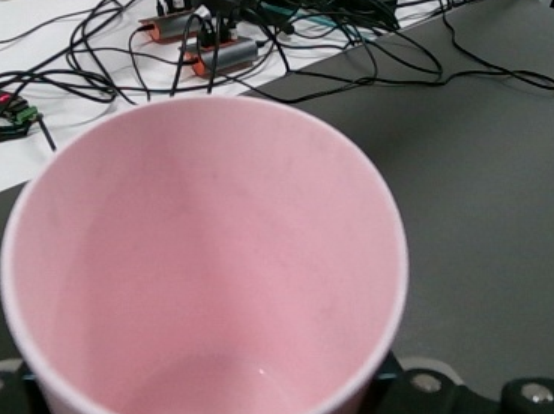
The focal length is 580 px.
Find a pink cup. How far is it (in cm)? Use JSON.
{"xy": [204, 264], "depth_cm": 15.6}
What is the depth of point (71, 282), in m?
0.122
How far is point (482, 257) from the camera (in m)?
0.544
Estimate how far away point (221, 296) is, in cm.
16.4
